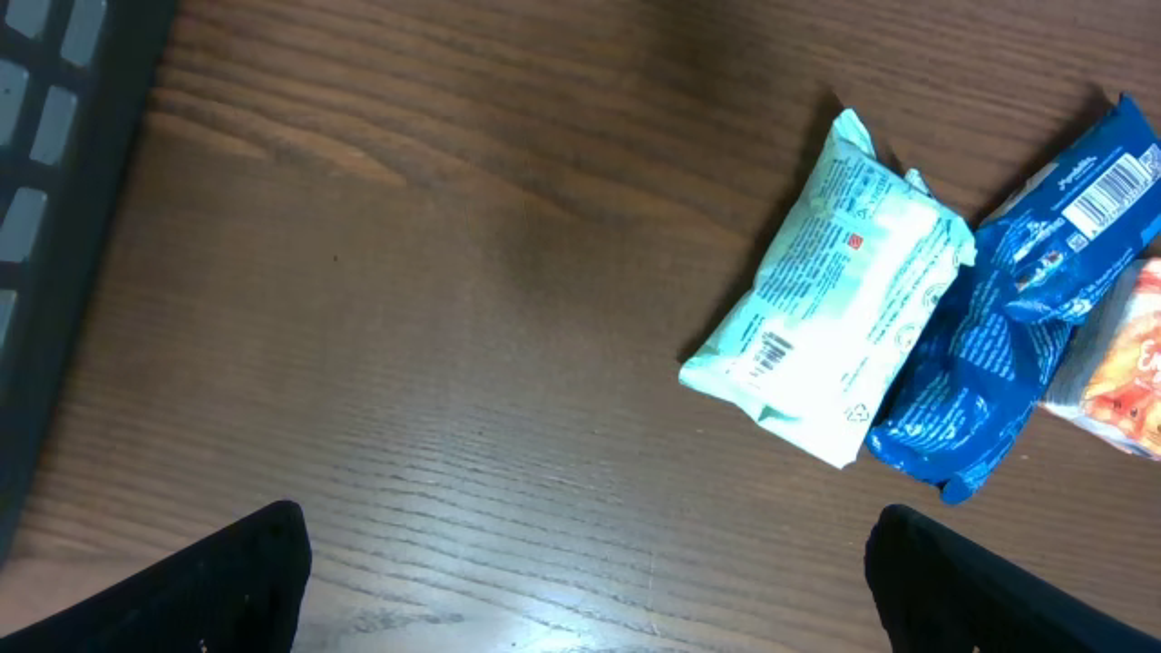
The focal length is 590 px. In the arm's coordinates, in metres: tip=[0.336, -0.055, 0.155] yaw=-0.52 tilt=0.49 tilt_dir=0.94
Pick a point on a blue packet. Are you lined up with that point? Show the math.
Blue packet: at (1074, 225)
Spot straight below the gripper: (559, 416)
Gap right in the picture: about 0.214 m
Gap up in the picture: about 0.083 m
Picture right, in the arm's axes = (cos(yaw), sin(yaw)) = (cos(-0.52), sin(-0.52)) = (0.868, -0.497)
Picture up, in the arm's axes = (-sin(yaw), cos(yaw)) = (0.497, 0.868)
Move = gap right * picture right + gap up * picture up = 0.214 * (0.868, -0.497) + 0.083 * (0.497, 0.868) = (0.227, -0.034) m
Goal = tip + move = (0.336, -0.055) + (0.227, -0.034) = (0.563, -0.089) m
Distance to move = sqrt(0.227^2 + (-0.034)^2) = 0.230 m
Lined up (within 0.02 m)? 0.230 >= 0.02, so no
